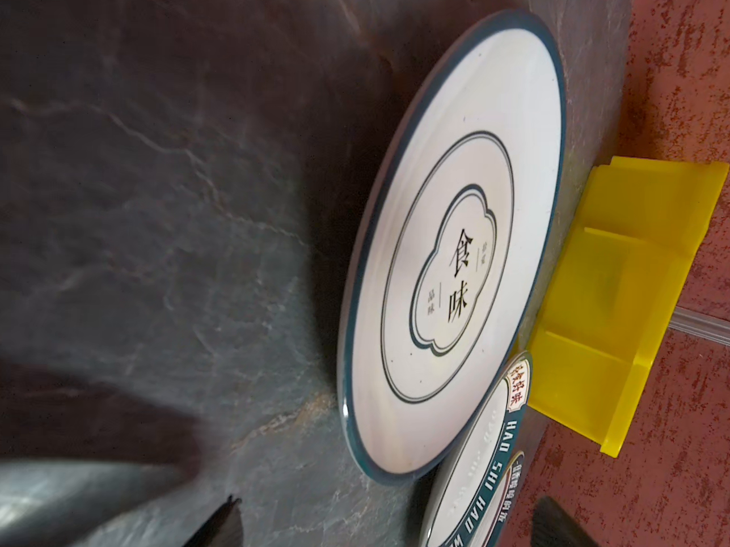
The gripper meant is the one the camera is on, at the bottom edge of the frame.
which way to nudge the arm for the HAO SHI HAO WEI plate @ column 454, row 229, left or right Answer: Right.
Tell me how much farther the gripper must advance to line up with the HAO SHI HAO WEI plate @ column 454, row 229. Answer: Around 0.094 m.
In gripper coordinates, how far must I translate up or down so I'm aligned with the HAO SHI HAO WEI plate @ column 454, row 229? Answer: Up 0.041 m.
